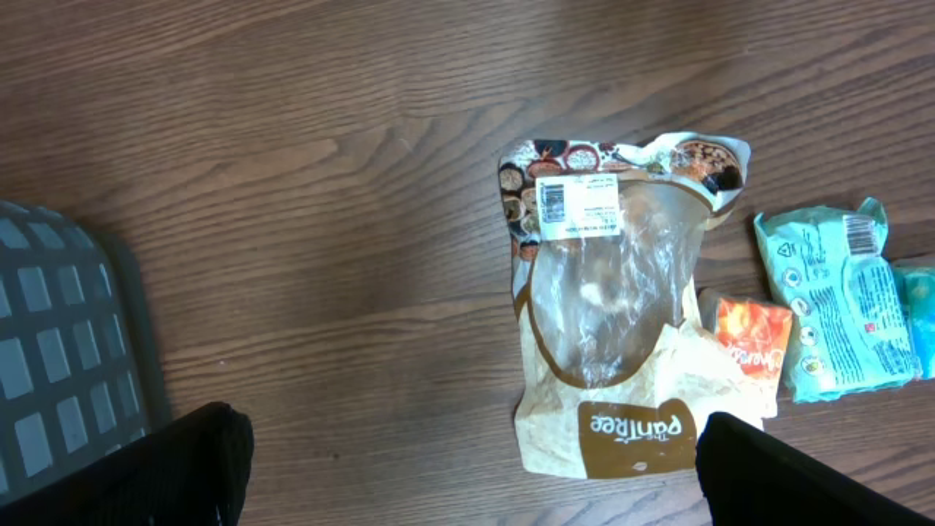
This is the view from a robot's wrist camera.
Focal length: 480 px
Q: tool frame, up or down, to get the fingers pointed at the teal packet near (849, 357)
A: down
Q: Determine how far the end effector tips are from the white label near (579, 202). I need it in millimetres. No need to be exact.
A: roughly 214 mm
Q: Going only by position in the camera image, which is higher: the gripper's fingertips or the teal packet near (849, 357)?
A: the teal packet near (849, 357)
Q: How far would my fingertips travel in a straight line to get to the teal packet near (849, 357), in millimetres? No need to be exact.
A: roughly 307 mm
